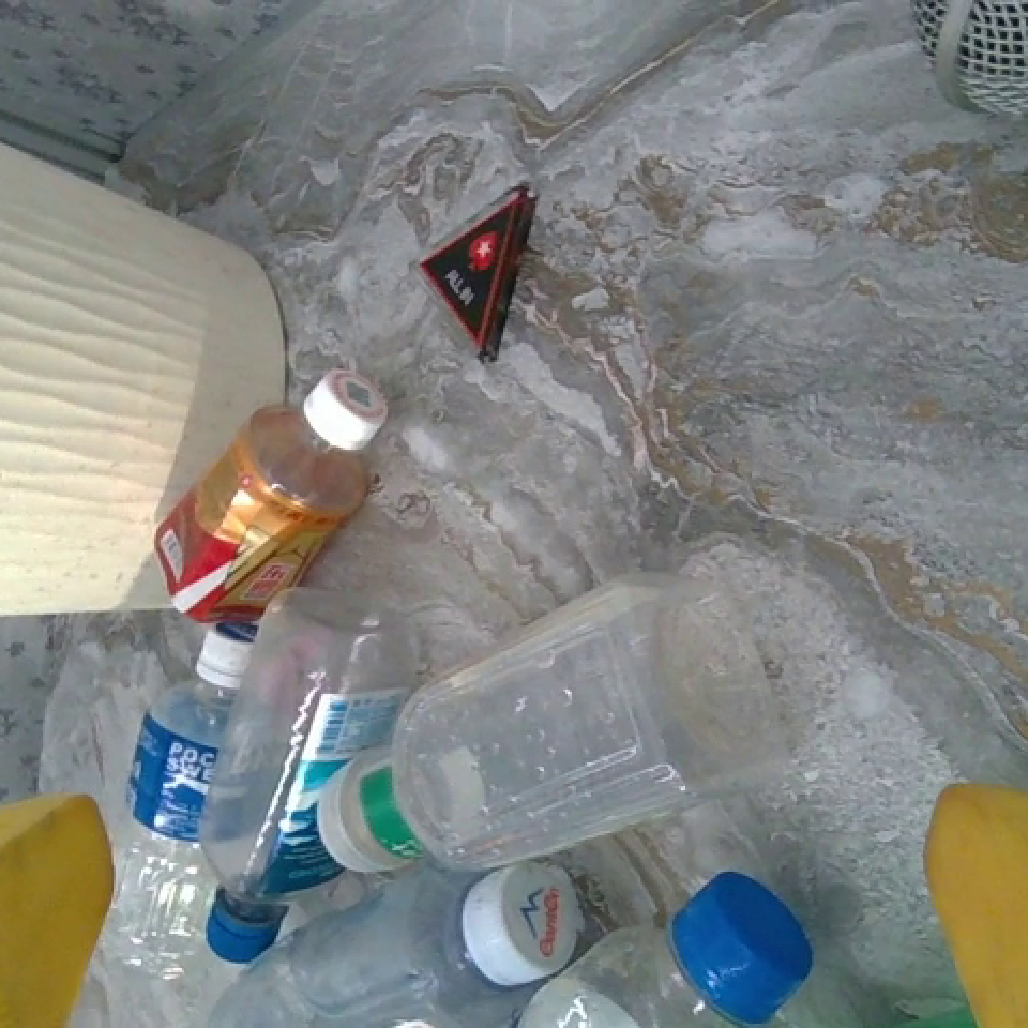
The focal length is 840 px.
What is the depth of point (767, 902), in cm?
20.6
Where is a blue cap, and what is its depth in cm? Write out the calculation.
Position in the image: (744, 951)
Endpoints: (698, 991), (784, 905)
Span in pixels = √((784 - 698)² + (991 - 905)²) = 122 px
Real span ≈ 3.0 cm
Depth = focal length × real span / span in pixels = 840 × 3.0 / 122 = 20.7 cm
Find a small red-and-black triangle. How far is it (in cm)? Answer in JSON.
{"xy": [472, 273], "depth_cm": 32.9}
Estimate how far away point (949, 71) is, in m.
0.18
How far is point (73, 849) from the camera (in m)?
0.09
